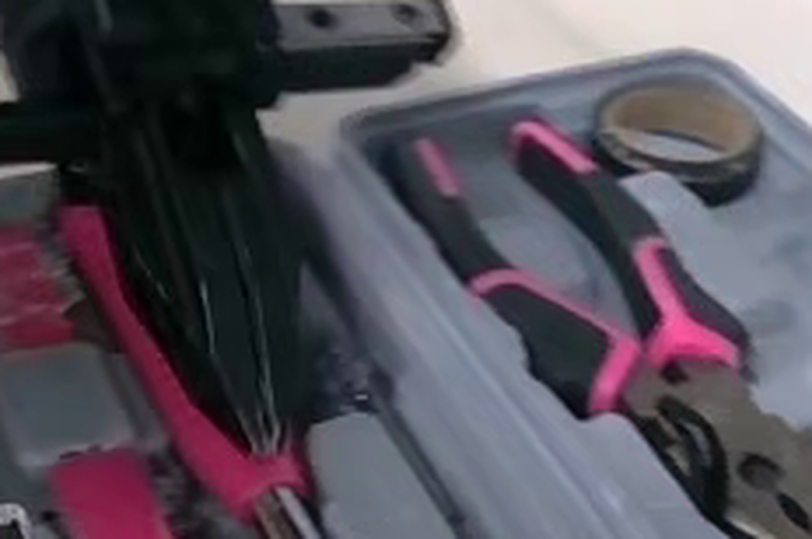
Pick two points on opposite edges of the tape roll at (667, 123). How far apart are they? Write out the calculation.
True span: about 4.2 cm
Edges: (603, 100), (761, 157)
Apparent span = sqrt((761 - 603)^2 + (157 - 100)^2) = 168 px
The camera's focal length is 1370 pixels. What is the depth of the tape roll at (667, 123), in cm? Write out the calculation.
Depth = focal length * true span / apparent span = 1370 * 4.2 / 168 = 34.2 cm
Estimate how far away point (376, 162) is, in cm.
33.3
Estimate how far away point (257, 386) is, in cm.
25.9
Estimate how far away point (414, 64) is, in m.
0.29
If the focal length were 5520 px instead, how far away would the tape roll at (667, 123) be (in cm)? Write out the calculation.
Depth = focal length * true span / apparent span = 5520 * 4.2 / 168 = 138.0 cm
